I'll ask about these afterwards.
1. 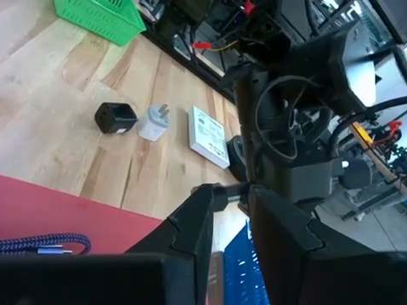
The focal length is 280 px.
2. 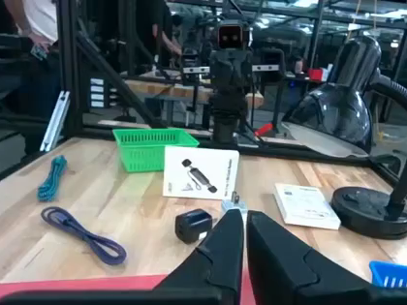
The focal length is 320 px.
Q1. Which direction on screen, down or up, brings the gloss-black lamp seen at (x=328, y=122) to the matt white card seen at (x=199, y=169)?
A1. down

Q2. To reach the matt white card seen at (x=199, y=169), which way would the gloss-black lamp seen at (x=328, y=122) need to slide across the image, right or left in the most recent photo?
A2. left

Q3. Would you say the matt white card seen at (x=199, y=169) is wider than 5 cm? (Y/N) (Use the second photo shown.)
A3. Y

